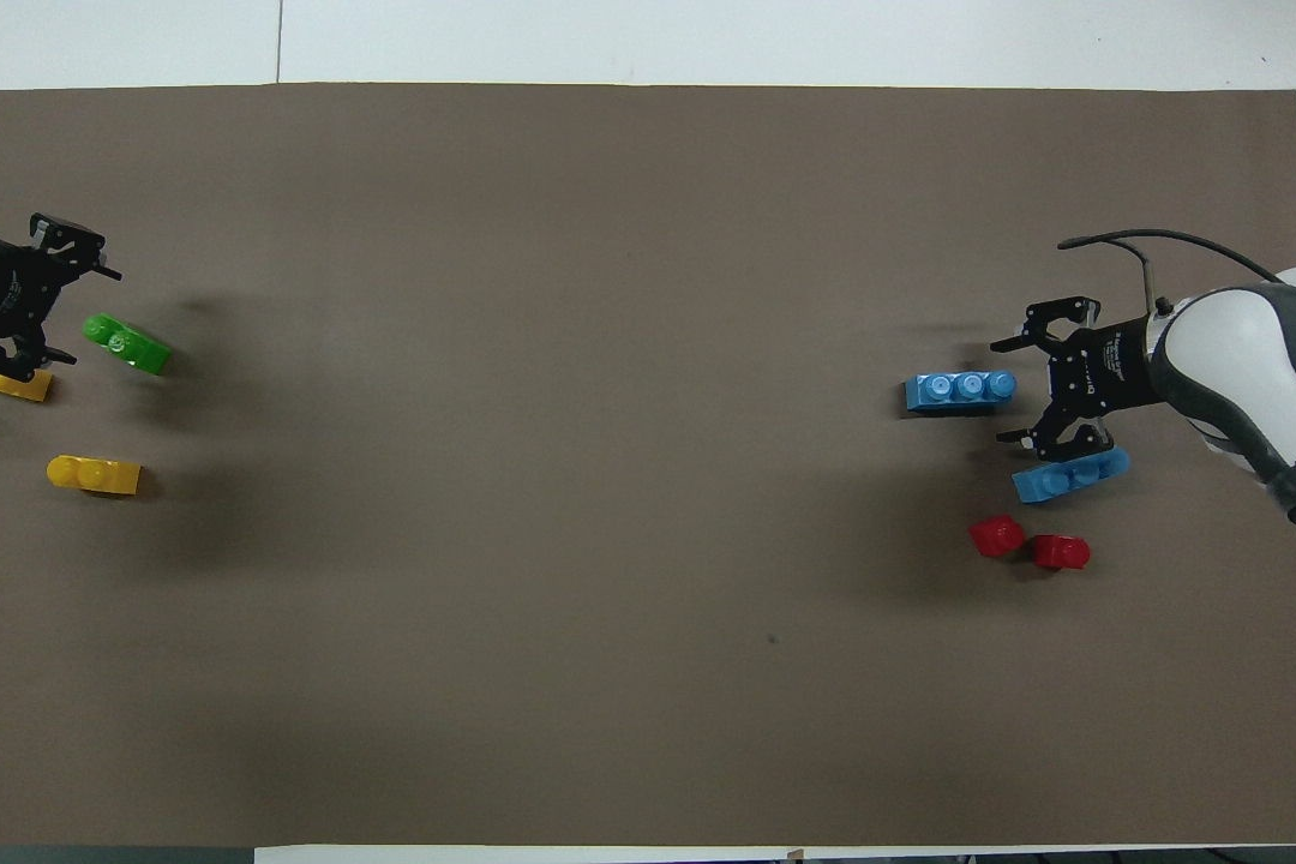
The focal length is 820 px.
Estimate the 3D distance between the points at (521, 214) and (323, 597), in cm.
45.2
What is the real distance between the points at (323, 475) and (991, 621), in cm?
70.2
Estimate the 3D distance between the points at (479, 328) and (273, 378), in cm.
22.0
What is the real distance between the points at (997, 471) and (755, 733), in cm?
36.7
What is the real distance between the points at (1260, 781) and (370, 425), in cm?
96.7
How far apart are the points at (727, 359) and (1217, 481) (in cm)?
52.0
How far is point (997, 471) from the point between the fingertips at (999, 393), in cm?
8.3
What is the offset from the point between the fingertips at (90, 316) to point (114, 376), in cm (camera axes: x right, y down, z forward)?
-1.5, 5.4, 6.3
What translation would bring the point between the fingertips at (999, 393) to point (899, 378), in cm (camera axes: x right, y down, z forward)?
-8.7, -1.7, 3.9
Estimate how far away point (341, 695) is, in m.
0.83
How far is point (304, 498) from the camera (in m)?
0.85
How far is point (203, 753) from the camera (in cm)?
81.2
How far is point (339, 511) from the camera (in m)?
0.85
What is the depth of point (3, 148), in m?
0.90
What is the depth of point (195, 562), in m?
0.84
